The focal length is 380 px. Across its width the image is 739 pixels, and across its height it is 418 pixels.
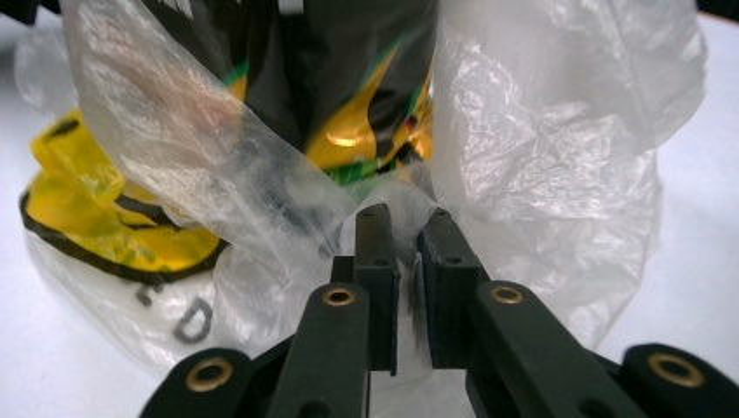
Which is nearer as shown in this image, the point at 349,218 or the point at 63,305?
the point at 349,218

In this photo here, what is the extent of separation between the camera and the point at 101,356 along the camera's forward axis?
120 mm

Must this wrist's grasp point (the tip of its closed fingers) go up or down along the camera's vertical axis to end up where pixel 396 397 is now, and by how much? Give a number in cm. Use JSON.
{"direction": "down", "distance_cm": 4.1}

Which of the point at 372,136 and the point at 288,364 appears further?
the point at 372,136

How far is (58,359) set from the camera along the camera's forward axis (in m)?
0.119

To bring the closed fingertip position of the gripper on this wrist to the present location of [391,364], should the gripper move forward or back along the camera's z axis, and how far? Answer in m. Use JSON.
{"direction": "back", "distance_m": 0.036}

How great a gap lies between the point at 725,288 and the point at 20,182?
0.964 ft

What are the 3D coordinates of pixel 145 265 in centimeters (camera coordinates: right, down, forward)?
(-8.1, 2.1, 13.7)

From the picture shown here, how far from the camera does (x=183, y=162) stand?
112mm

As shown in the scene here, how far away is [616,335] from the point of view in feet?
0.353

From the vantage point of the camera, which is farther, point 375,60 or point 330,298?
point 375,60

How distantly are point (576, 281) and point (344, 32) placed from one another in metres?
0.106

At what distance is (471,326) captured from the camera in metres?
0.073

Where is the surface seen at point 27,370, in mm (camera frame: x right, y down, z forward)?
(-106, 50, 117)

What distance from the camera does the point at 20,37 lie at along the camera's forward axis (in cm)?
25.8

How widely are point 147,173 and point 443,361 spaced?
94 mm

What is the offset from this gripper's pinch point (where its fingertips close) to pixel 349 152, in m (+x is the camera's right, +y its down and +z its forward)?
(-0.015, -0.024, 0.005)

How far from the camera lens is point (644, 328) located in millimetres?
127

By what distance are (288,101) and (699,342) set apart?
0.153 m

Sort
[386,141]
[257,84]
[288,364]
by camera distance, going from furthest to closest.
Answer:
[386,141] > [257,84] > [288,364]

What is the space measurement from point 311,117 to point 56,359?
0.366ft

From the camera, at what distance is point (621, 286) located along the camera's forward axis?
0.127 metres

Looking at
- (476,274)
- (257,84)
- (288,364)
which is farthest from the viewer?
(257,84)

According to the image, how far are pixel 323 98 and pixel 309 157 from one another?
2.0cm

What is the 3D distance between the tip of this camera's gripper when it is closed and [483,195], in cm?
4.9

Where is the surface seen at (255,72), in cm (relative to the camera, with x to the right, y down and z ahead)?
(-2.9, -3.5, 9.7)

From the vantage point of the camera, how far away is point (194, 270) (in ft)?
0.456
